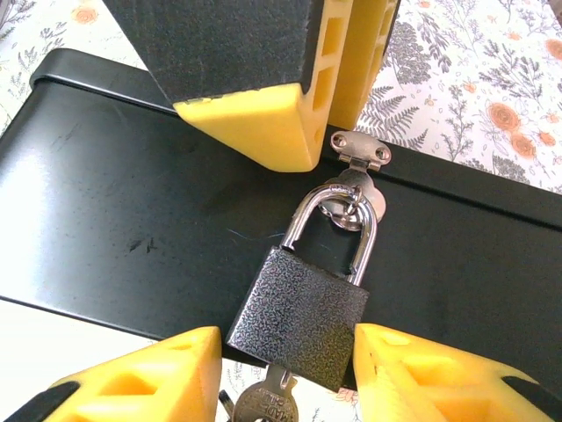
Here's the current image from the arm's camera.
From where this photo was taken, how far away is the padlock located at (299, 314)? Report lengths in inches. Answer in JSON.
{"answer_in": 3.7}
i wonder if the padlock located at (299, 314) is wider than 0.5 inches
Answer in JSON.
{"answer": true}
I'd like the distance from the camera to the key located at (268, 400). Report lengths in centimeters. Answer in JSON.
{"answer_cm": 9.1}
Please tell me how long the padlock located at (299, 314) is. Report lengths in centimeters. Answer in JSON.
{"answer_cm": 5.8}
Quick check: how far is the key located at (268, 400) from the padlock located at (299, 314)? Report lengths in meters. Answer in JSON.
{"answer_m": 0.024}
